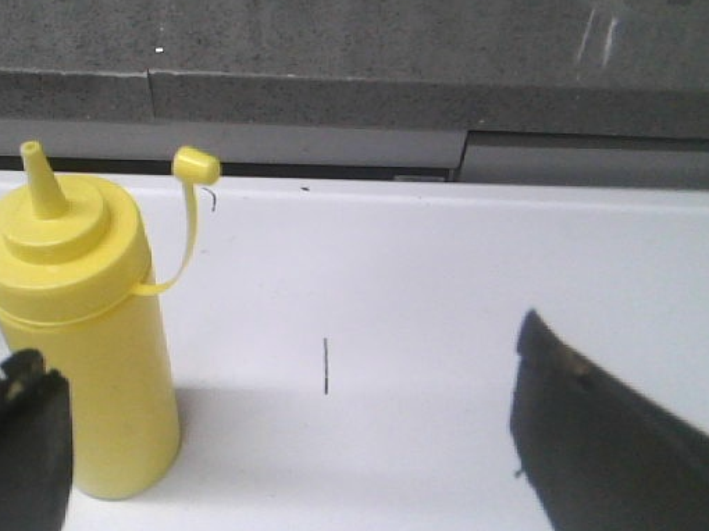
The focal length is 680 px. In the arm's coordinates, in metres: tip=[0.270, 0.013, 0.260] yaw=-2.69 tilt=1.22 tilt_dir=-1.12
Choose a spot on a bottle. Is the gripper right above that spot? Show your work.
Bottle: at (84, 321)
Where the gripper would land: below the image
Error right in the image ≈ -0.074 m
Error up in the image ≈ 0.093 m
Image right, in the arm's axes = (cos(yaw), sin(yaw)) = (cos(-2.69), sin(-2.69)) = (-0.900, -0.436)
Image up, in the arm's axes = (-sin(yaw), cos(yaw)) = (0.436, -0.900)
Move = error right * image right + error up * image up = -0.074 * (-0.900, -0.436) + 0.093 * (0.436, -0.900) = (0.107, -0.051) m
New position = tip + move = (0.270, 0.013) + (0.107, -0.051) = (0.377, -0.038) m
Length of the move = sqrt(0.107^2 + (-0.051)^2) = 0.119 m
Lined up (within 0.02 m)? 0.119 >= 0.02, so no
